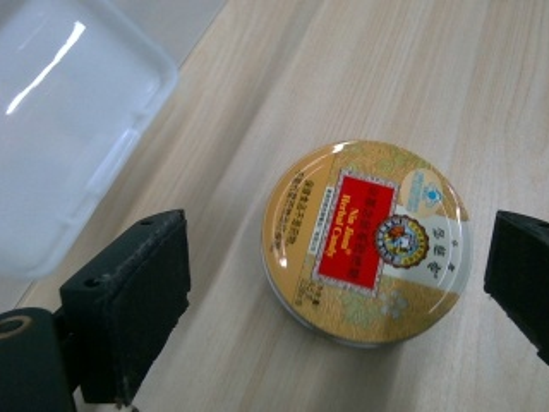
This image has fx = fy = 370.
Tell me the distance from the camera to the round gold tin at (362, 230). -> 12.1 cm.
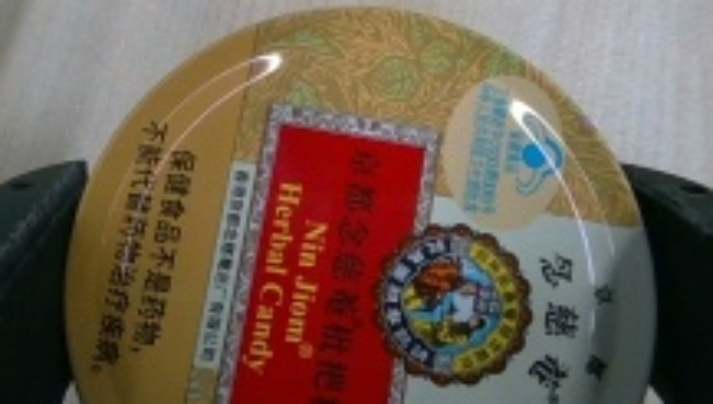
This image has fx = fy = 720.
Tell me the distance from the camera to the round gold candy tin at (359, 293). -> 7.4 cm.
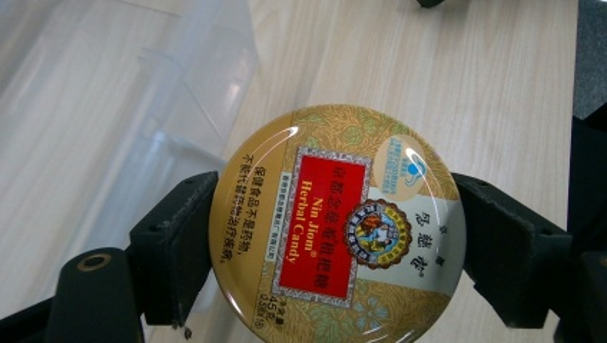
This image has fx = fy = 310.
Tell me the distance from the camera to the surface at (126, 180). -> 21.2 cm.
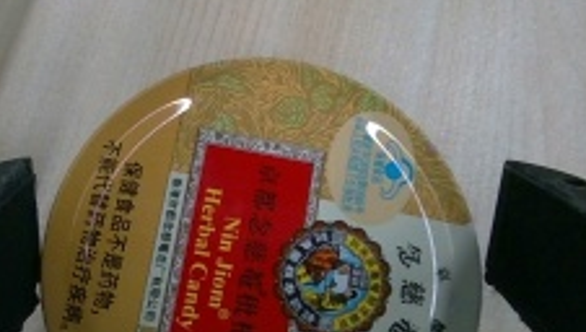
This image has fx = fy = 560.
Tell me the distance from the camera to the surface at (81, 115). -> 11.5 cm.
